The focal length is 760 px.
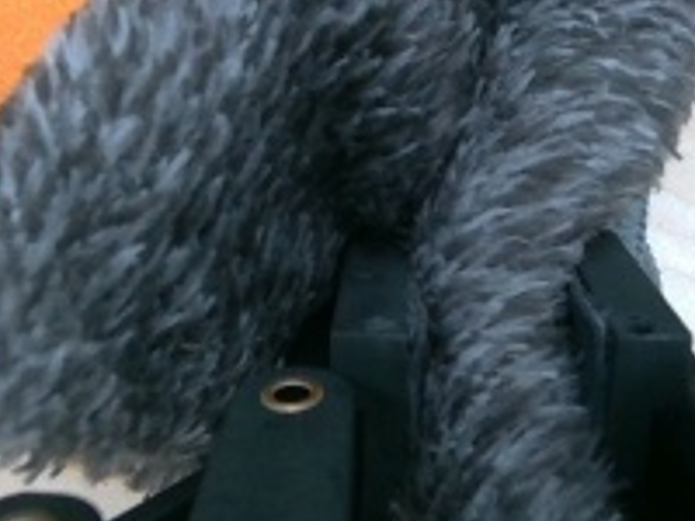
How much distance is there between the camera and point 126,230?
78 millimetres

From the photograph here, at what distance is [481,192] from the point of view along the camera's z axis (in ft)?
0.294

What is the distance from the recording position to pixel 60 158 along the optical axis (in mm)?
73

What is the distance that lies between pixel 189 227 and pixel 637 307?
0.048 m

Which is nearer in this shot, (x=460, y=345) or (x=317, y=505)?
(x=317, y=505)

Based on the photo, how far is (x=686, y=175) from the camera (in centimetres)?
19.8

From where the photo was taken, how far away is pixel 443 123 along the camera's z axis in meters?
0.091

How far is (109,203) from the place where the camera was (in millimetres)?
76

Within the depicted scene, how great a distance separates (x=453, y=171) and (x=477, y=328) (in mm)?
21

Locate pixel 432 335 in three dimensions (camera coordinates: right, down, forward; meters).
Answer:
(0.010, 0.008, 0.086)

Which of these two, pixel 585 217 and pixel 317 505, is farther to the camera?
pixel 585 217

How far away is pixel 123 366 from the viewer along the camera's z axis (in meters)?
0.085

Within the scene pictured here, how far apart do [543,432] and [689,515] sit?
0.016 meters

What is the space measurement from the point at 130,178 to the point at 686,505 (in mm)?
61

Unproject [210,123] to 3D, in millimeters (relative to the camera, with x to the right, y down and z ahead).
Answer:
(-14, -14, 76)

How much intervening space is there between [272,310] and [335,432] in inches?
1.20

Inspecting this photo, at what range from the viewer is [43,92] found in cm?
7.3

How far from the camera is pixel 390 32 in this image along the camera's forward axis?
0.083m

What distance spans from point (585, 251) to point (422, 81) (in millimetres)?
28

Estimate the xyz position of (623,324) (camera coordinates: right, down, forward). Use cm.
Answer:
(2.8, 0.6, 7.4)
